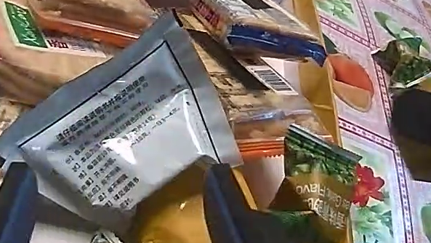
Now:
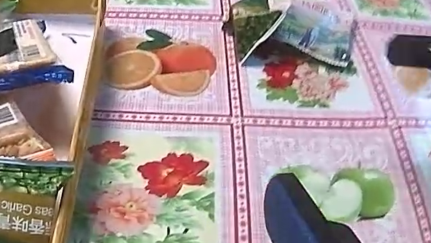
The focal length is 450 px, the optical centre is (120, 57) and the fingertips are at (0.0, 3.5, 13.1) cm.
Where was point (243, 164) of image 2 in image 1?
[405, 191]
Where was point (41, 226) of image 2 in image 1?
[341, 221]
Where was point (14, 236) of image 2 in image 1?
[326, 229]
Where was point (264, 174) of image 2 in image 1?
[418, 204]
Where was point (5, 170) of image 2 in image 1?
[314, 151]
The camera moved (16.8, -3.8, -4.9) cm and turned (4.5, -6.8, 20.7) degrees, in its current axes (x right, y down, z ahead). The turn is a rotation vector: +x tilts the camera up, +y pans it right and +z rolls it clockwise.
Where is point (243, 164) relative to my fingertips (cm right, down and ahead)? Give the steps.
Match in image 1: (405, 191)
Lens distortion: too large to triangulate
Depth ~ 27.0 cm
Right of the camera ~ 7.8 cm
Down from the camera ~ 6.7 cm
From the fingertips = (right, down, depth) - fingertips = (7.8, 6.7, 27.0) - (0.0, 3.5, 13.1) = (7.8, 3.2, 13.9) cm
Between the fingers? no
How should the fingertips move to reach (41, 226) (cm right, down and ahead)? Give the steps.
Match in image 1: (341, 221)
Lens distortion: too large to triangulate
Depth ~ 19.4 cm
Right of the camera ~ -3.6 cm
Down from the camera ~ 7.8 cm
From the fingertips = (right, down, depth) - fingertips = (-3.6, 7.8, 19.4) - (0.0, 3.5, 13.1) = (-3.6, 4.3, 6.3) cm
Between the fingers? no
